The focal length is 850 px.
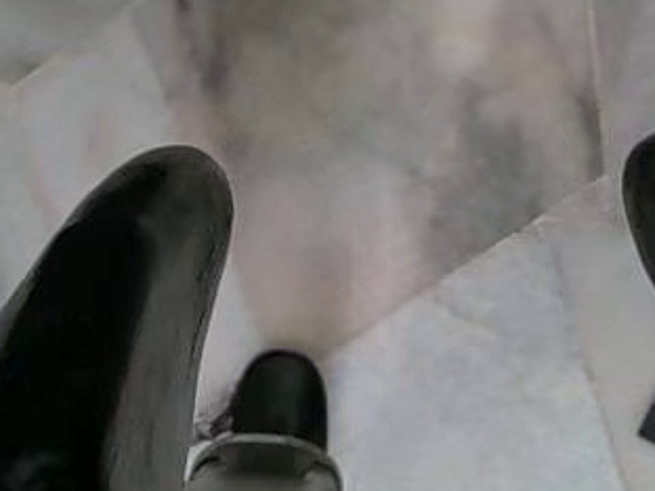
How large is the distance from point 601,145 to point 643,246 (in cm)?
59.3

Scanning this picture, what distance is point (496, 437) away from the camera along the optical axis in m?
0.663

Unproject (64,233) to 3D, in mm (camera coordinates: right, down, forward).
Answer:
(-24, -1, 76)

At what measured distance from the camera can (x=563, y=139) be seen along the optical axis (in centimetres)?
66.3

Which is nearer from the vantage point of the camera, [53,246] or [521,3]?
[53,246]

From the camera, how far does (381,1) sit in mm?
660

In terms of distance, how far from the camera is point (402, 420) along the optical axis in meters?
0.662

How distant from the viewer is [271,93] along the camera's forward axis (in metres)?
0.657

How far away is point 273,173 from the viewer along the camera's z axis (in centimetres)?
65.8

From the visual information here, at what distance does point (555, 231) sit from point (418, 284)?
0.113 metres

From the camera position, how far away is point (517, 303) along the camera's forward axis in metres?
0.662

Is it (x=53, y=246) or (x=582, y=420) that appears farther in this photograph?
(x=582, y=420)

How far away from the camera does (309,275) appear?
659 mm

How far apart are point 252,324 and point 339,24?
24.4 cm

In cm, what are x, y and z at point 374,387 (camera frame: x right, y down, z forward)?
(3.6, 10.8, 66.1)

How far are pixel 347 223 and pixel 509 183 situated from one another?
0.129 metres

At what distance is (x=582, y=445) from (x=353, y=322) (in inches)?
7.73

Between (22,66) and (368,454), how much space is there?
40.5 cm

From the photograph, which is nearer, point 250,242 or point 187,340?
point 187,340

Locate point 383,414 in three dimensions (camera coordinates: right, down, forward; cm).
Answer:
(4.3, 12.8, 66.1)

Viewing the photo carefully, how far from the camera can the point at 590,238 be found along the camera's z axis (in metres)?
0.663
